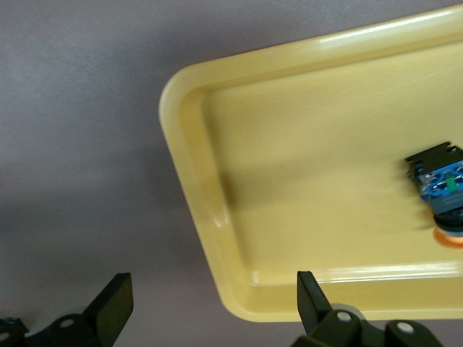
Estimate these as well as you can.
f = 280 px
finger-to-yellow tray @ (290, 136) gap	125 millimetres
